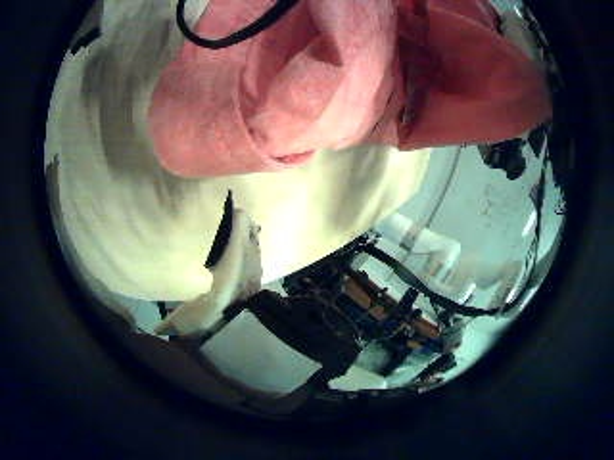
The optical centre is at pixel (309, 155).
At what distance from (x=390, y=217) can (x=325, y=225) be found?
35.4 cm

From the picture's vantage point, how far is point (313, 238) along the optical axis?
0.638ft

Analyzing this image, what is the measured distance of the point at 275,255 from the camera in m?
0.160

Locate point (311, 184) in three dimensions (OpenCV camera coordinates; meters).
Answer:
(0.003, 0.032, 0.154)

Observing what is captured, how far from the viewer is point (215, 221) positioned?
10.2 cm

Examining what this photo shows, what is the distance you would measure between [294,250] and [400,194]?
37.9 centimetres

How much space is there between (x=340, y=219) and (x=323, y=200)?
73 millimetres

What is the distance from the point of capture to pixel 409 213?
104.7cm

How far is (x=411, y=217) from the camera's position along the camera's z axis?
1029 mm

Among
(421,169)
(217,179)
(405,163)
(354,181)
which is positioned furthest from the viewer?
(421,169)

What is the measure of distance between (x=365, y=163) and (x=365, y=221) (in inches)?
6.63

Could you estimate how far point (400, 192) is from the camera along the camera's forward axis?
394mm

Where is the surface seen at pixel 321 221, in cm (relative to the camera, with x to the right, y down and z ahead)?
(1.7, 9.1, 18.9)

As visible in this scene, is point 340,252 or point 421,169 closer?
point 340,252

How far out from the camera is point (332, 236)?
0.745 feet

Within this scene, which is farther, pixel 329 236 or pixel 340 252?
pixel 340 252

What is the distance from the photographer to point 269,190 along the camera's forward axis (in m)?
0.125

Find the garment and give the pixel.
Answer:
(307, 87)
